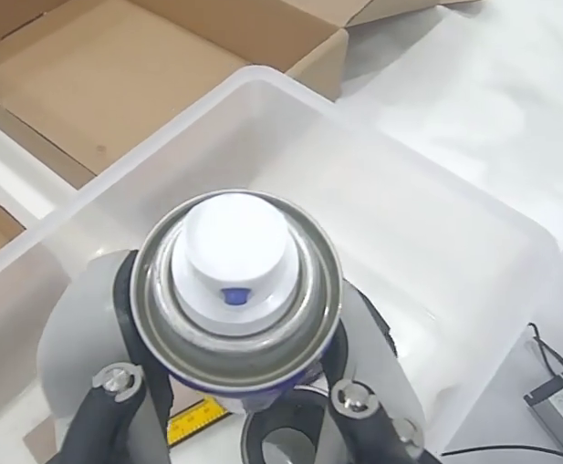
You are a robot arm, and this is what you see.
From the lens, point x=489, y=436 is about 93.7 centimeters away.
Measured from the camera, the closer of point x=297, y=313 and point x=228, y=31 is point x=297, y=313.
Measured from the camera, point x=509, y=116 is 40.7 centimeters away.
With point x=452, y=233 set to zero depth, point x=555, y=98 sits at 16.3 centimeters.
distance from point x=489, y=436 to point x=297, y=313 is roughly 104.1 centimeters
Looking through the camera, point x=29, y=290 is about 21.2 centimeters away.
